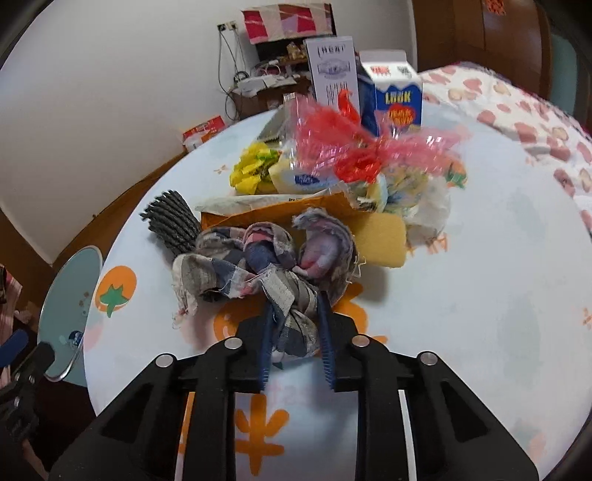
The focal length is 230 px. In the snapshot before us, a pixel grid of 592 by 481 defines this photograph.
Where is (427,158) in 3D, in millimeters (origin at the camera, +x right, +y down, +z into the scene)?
(90, -56, 125)

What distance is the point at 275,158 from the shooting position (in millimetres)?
200

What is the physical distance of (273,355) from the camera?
10.5cm

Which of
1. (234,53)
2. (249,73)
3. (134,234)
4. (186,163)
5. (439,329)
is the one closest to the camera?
(439,329)

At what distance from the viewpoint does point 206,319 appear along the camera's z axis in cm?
14.5

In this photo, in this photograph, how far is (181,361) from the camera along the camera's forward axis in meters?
0.070

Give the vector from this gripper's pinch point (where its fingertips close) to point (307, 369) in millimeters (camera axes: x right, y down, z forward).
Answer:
(7, 34, -15)

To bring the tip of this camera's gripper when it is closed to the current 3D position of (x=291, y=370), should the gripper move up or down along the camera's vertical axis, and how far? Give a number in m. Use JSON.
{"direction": "down", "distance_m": 0.035}

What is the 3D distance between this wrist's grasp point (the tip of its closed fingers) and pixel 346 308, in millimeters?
32

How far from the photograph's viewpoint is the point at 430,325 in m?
0.112

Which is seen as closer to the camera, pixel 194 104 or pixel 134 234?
pixel 134 234

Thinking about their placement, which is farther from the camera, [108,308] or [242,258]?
[108,308]

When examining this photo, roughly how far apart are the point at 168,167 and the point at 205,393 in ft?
6.938

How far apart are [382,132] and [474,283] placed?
125mm

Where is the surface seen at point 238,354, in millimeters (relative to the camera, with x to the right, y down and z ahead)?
(-19, 39, 73)

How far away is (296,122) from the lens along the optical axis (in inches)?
4.95

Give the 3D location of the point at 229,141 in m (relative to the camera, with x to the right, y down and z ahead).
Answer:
(-0.093, -0.151, 0.308)

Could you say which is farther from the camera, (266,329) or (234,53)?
(234,53)

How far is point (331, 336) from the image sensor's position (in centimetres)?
8.2

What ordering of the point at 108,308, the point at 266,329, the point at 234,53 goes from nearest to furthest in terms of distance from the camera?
the point at 266,329 < the point at 108,308 < the point at 234,53

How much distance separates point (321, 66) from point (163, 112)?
186.0cm

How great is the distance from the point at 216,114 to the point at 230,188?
1.930m

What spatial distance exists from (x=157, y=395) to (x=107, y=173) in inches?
85.09

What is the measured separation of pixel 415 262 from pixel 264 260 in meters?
0.102

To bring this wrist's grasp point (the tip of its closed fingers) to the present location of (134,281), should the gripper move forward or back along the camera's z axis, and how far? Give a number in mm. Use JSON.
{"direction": "forward", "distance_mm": 44}

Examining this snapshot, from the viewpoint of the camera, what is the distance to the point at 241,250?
13.0cm

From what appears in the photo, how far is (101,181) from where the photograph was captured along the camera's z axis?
1.416 metres
